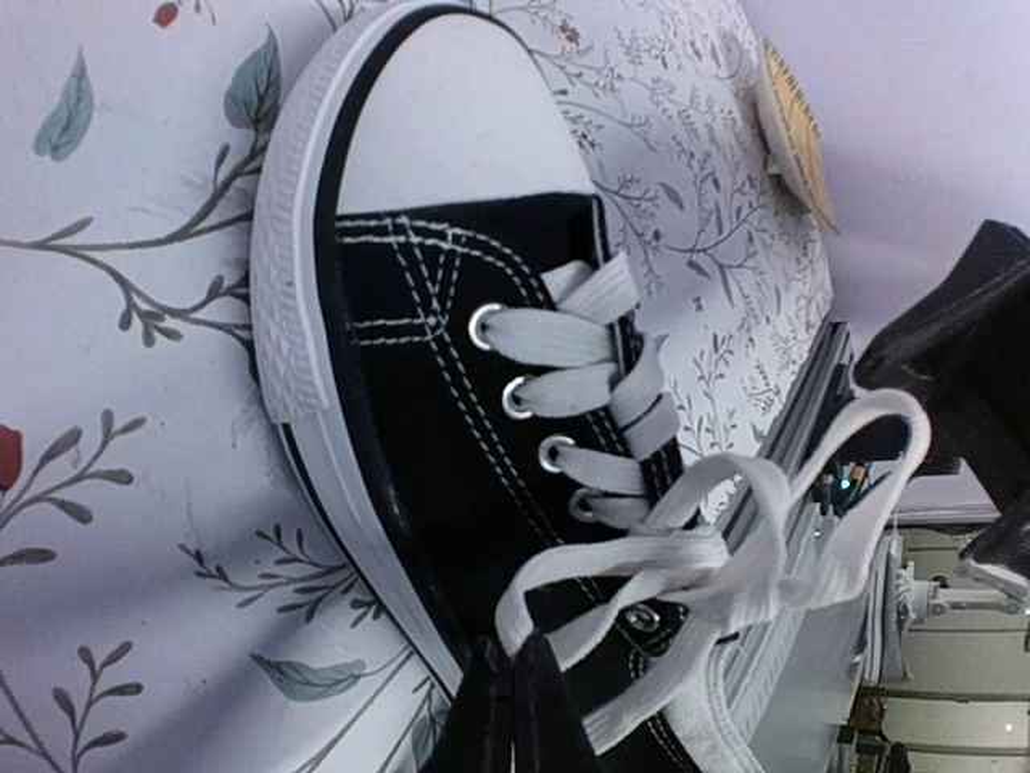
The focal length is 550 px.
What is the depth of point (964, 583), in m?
0.930
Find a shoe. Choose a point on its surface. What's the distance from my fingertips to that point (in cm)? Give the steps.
Where the fingertips would meet: at (512, 657), depth ≈ 9.4 cm
Shoe: at (473, 414), depth ≈ 10.7 cm
Ahead = object depth − fingertip depth = 10.7 − 9.4 = 1.3 cm
Right of the fingertips ≈ -0.8 cm
Down from the fingertips ≈ -4.5 cm
Straight-line distance = √(ahead² + right² + down²) = √(1.3² + (-0.8)² + (-4.5)²) = 4.8 cm
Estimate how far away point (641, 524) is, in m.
0.115
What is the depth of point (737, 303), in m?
0.303
